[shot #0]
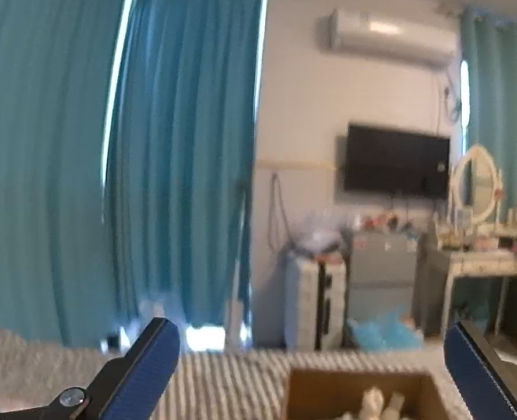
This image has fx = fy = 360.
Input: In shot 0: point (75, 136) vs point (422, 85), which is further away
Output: Farther: point (422, 85)
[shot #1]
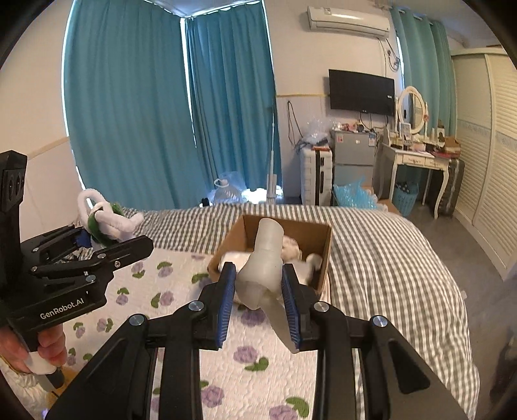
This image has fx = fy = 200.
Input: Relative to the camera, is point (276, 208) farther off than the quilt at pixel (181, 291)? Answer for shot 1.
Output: Yes
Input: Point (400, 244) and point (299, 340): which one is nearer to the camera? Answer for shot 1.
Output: It looks like point (299, 340) is nearer.
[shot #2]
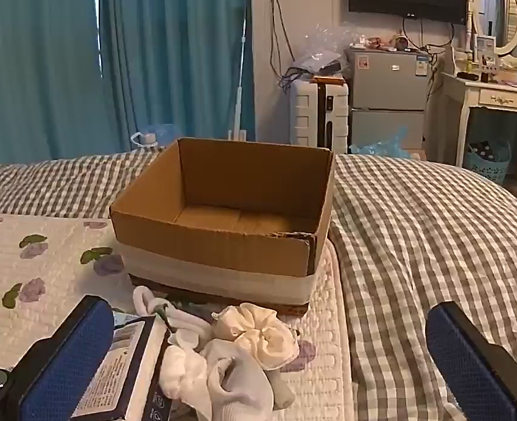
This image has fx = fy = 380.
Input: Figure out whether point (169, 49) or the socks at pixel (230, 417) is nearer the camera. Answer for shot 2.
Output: The nearer one is the socks at pixel (230, 417).
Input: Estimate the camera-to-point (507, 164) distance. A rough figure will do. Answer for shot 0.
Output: The depth is 209 cm.
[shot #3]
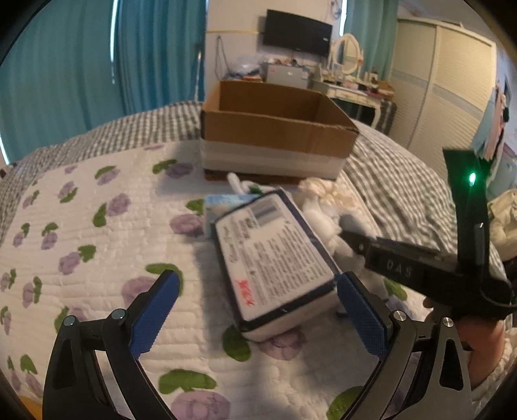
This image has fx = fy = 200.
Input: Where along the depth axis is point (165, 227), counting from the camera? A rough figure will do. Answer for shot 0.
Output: Looks like 226 cm.
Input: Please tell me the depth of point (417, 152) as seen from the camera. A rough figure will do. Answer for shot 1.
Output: That's 136 cm.
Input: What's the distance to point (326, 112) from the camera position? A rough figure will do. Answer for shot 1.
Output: Estimated at 174 cm.
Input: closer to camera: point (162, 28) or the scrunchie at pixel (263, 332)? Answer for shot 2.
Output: It looks like the scrunchie at pixel (263, 332) is nearer.
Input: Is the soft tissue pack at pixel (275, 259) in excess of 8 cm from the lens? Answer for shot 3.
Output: Yes
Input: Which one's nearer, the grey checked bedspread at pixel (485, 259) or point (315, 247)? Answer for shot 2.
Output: Point (315, 247) is closer.
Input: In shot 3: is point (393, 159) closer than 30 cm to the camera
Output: No
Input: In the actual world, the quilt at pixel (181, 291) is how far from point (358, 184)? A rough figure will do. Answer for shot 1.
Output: My estimate is 147 cm.
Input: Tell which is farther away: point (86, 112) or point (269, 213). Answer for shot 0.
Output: Point (269, 213) is more distant.
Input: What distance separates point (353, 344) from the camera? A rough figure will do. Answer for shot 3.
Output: That's 14 cm.
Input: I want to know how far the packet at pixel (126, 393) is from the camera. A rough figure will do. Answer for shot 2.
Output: It's 23 cm away.
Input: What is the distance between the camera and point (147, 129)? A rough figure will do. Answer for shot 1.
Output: Depth: 131 cm.
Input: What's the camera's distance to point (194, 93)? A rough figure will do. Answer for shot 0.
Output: It's 221 cm away.
